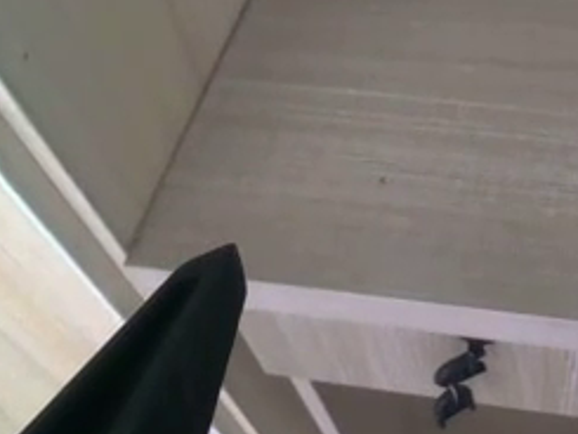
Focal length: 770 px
> closer one? pixel (395, 121) / pixel (541, 343)
Use a full sentence.
Depth-wise, of pixel (395, 121) and pixel (541, 343), the nearer is pixel (541, 343).
> Is pixel (378, 55) set back farther from the camera than pixel (366, 194)?
yes
> How far is pixel (546, 1) from where the picture was taken in millimetres? Use a full sentence.
Pixel (546, 1) lies at roughly 434 mm from the camera.
